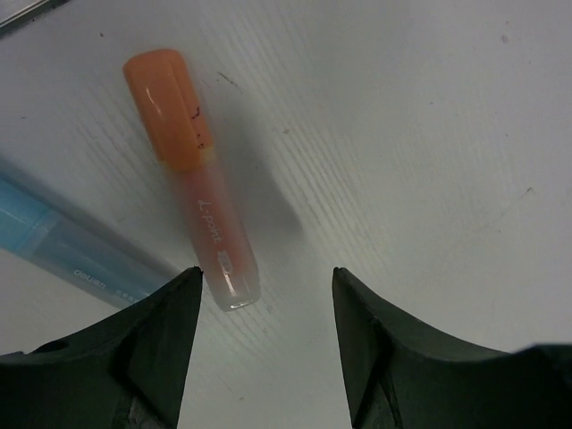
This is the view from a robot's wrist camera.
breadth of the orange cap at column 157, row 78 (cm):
2.3
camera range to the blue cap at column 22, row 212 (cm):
13.8
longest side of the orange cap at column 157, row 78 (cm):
4.7
